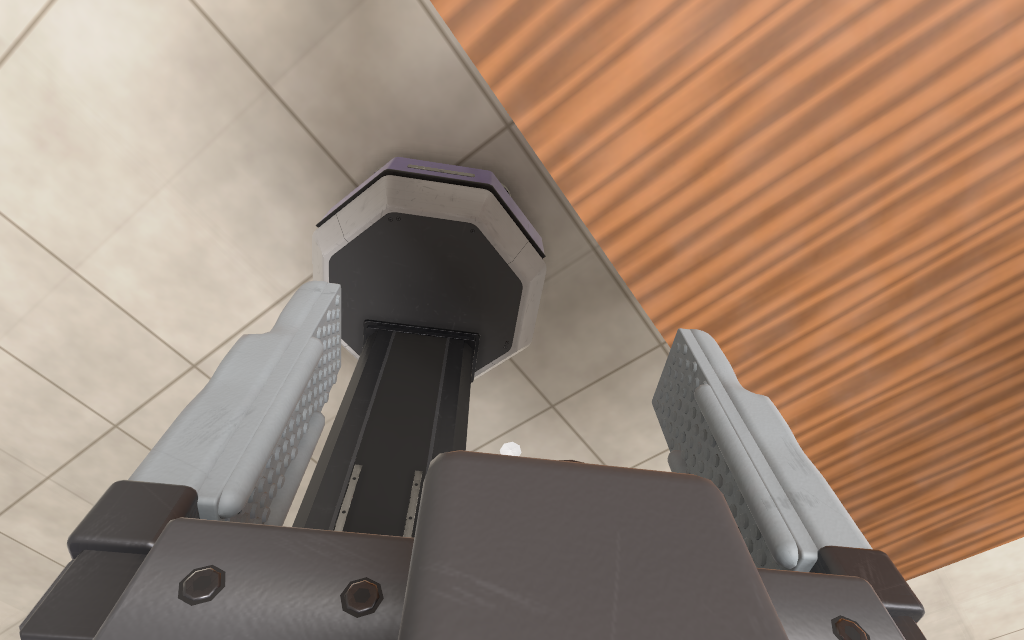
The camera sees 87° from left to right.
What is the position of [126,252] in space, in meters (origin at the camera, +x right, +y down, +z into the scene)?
(-0.948, -0.166, 1.326)

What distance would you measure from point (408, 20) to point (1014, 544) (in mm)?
2634

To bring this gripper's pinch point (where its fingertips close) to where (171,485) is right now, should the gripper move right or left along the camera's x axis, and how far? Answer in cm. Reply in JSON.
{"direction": "left", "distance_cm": 5.0}

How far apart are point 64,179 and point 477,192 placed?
3.187 ft

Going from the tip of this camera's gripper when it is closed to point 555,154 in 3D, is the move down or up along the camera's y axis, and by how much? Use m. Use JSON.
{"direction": "up", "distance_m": 0.128}

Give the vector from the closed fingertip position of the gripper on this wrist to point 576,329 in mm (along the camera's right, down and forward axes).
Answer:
(176, 18, 1306)

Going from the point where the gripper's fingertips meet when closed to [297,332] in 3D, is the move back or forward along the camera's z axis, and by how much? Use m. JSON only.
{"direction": "back", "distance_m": 0.035}

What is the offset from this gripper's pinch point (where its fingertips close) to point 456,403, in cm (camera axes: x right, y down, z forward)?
(-9.9, 14.3, 81.4)

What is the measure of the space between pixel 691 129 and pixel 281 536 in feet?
1.276

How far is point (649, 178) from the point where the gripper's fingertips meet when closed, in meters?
0.287

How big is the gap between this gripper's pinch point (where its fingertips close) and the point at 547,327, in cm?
130.4

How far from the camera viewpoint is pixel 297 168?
1.231 meters

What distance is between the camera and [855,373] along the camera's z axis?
1.628 feet

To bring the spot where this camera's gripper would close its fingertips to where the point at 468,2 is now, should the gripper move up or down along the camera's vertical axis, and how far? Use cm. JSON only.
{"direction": "up", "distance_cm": 20.9}

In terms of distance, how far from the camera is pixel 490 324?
1160mm

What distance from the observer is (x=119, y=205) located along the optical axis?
126.6 centimetres

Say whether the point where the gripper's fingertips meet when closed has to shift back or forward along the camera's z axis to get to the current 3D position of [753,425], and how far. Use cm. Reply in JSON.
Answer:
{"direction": "back", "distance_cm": 3.9}

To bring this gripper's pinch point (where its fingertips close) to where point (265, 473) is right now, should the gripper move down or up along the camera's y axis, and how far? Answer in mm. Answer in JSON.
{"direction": "down", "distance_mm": 22}

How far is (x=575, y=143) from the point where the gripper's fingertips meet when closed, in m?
0.270

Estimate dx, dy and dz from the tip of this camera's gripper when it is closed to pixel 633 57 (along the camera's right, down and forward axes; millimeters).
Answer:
(82, -183, 202)
